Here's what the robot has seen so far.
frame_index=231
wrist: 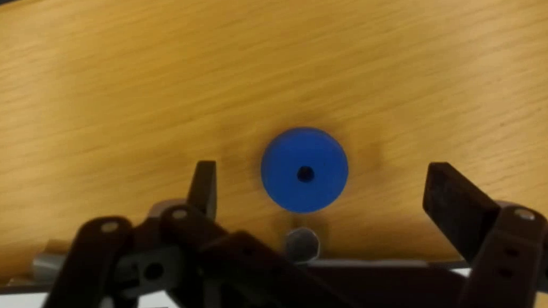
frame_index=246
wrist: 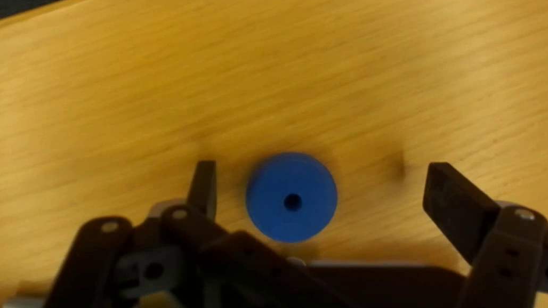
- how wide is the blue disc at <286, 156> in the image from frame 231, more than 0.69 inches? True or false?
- True
